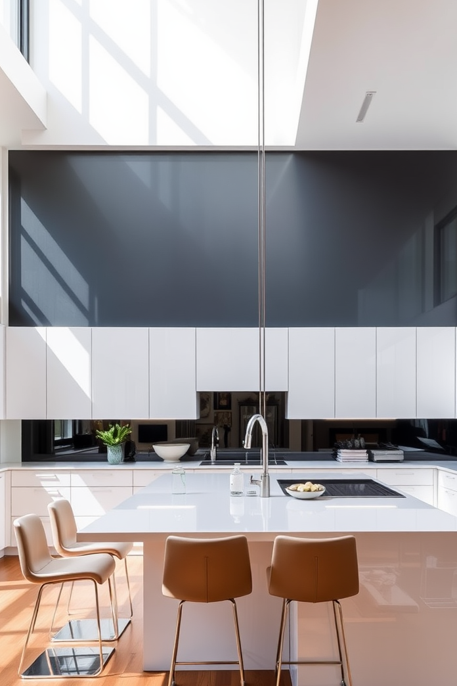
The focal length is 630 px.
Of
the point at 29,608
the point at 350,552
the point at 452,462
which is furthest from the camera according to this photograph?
the point at 452,462

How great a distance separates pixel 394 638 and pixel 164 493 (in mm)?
1607

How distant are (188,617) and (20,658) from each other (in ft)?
3.35

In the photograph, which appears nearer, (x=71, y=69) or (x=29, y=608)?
(x=29, y=608)

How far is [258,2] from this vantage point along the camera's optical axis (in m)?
5.97

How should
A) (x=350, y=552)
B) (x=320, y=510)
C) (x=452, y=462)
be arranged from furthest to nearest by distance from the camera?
1. (x=452, y=462)
2. (x=320, y=510)
3. (x=350, y=552)

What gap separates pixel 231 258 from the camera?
6.45m

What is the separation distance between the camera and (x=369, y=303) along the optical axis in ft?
20.8

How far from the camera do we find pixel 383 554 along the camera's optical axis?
280 centimetres

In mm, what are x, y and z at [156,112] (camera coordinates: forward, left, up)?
(6342, 690, 2227)

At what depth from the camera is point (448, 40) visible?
4.24 meters

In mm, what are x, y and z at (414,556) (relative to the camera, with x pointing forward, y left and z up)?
(2777, -839, -961)

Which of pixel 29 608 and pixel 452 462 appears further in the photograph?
pixel 452 462

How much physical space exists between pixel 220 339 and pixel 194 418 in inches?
31.6

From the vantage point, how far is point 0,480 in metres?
5.69

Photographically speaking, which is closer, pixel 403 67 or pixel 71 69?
pixel 403 67

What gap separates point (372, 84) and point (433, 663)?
4.03 m

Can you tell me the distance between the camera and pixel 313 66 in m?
4.61

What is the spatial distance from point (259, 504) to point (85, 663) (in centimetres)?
127

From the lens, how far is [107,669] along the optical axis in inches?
131

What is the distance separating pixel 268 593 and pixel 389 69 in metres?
3.72

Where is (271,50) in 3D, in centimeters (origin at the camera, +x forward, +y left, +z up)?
(628, -42, 281)

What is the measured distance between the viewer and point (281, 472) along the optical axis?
5589mm
